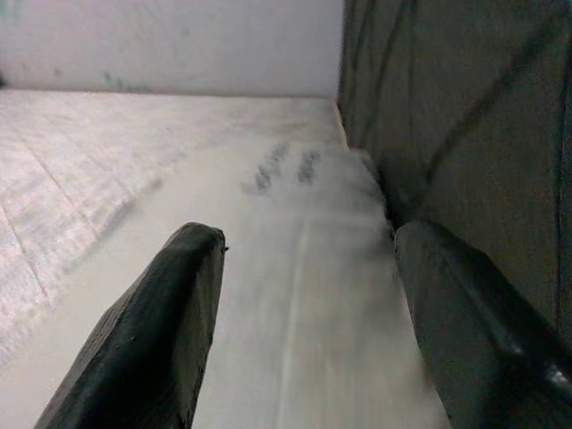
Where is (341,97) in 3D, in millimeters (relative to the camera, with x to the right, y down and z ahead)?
(165, -336, 1083)

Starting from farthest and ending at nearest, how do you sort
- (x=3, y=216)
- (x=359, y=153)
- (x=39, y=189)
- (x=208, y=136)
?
(x=208, y=136)
(x=39, y=189)
(x=3, y=216)
(x=359, y=153)

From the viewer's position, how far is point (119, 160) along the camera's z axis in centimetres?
80.6

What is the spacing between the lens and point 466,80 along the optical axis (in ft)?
0.833

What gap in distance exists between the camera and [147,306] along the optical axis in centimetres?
6.3

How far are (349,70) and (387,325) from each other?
0.791 metres

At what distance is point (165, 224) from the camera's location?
325 mm

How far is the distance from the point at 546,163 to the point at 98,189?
0.716 m

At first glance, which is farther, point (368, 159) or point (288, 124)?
point (288, 124)

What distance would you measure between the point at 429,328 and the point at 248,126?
37.44 inches

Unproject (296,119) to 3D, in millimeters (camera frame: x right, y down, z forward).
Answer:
(27, -260, 1039)

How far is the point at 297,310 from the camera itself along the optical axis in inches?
9.23

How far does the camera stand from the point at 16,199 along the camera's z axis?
2.170ft

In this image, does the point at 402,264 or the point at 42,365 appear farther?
the point at 42,365

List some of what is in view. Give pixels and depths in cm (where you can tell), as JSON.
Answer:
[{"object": "pillow", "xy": [295, 304], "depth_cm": 23.8}, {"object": "padded headboard", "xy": [466, 133], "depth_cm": 25.0}, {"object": "pale wall", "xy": [169, 46]}]

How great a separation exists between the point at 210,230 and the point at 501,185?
7.05 inches

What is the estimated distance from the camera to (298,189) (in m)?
0.365

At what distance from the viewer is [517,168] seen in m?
0.190
